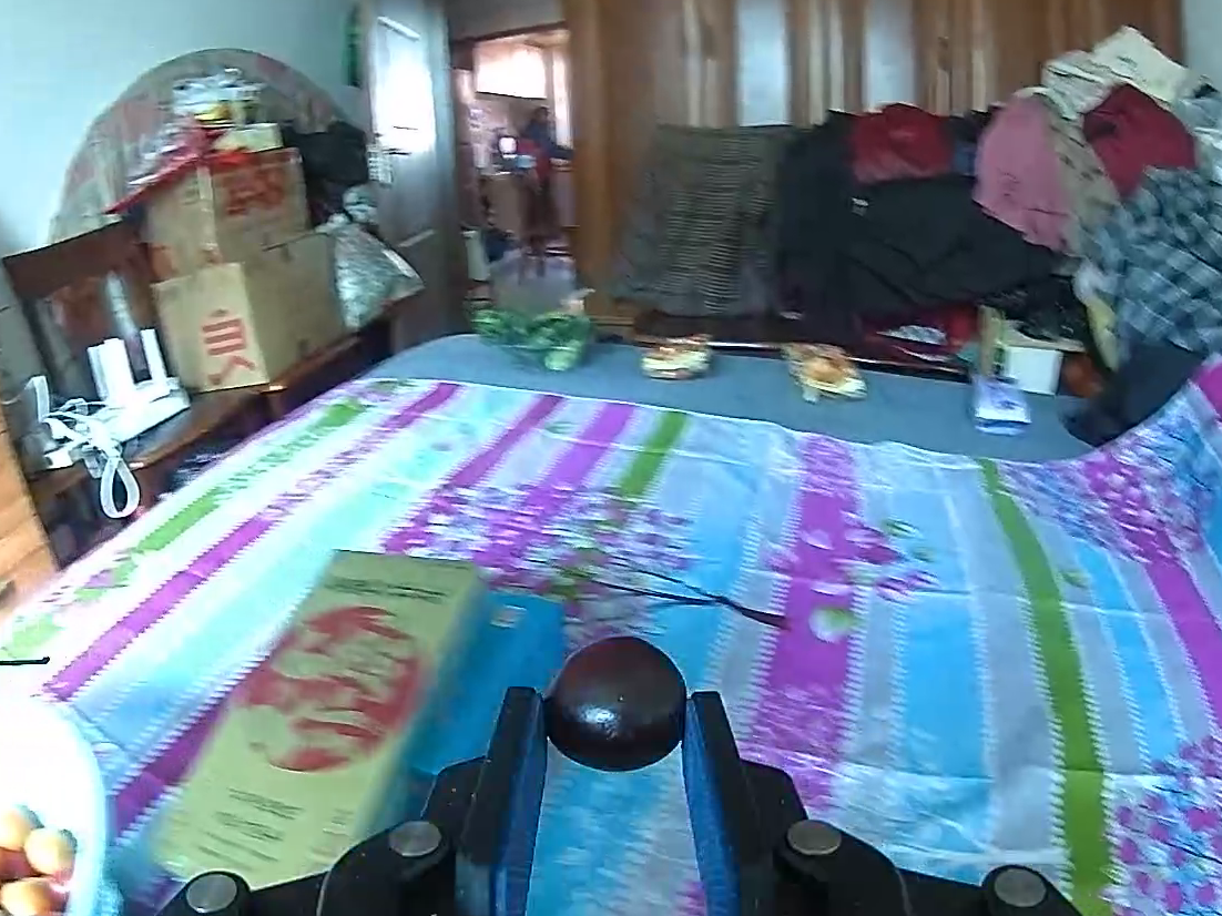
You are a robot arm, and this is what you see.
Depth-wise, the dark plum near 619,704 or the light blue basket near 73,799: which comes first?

The dark plum.

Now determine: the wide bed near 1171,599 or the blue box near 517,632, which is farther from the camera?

The wide bed.

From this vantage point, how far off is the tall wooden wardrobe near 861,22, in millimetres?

1424 mm.

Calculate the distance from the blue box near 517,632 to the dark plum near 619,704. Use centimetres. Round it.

35 cm.

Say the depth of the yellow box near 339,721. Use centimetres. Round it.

33 cm.

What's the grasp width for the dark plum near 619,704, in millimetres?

25 mm.

